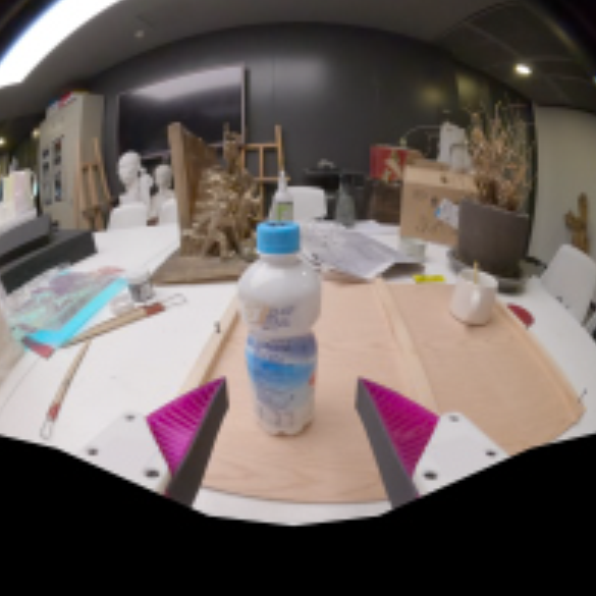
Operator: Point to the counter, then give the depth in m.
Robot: x=472, y=371, 0.315 metres
